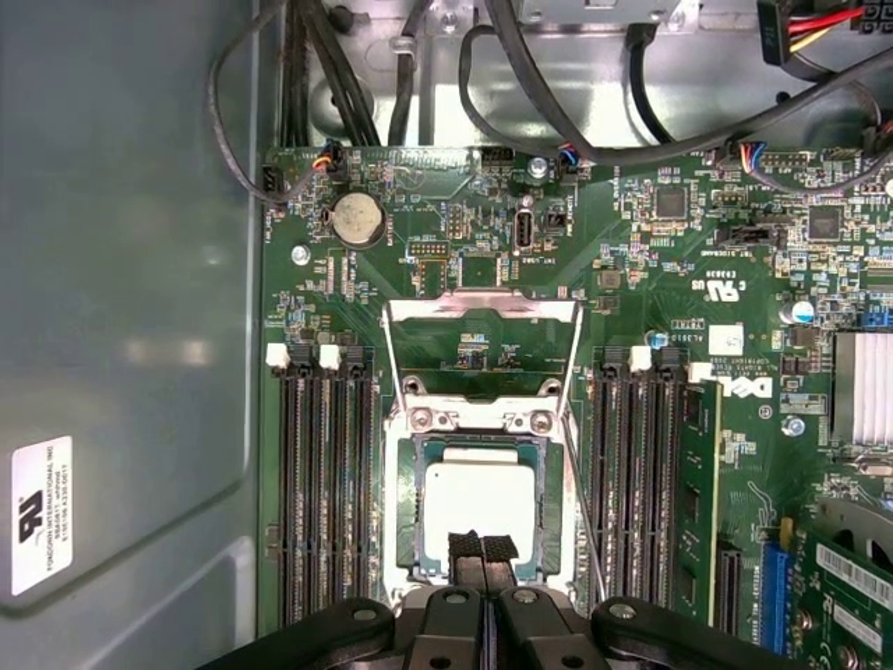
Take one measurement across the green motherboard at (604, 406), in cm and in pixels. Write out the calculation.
True size: about 22.6 cm
Edge pixels: (261, 399), (841, 411)
Size in the image = sqrt((841 - 261)^2 + (411 - 399)^2) = 580 px
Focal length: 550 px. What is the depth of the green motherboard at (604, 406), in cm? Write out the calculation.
Distance from the camera = focal length * true size / size in the image = 550 * 22.6 / 580 = 21.4 cm
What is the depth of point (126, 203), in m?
0.143
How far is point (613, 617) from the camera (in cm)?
10.4
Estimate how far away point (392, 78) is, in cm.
23.8
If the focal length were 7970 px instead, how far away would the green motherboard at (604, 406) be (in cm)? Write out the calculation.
Distance from the camera = focal length * true size / size in the image = 7970 * 22.6 / 580 = 310.6 cm
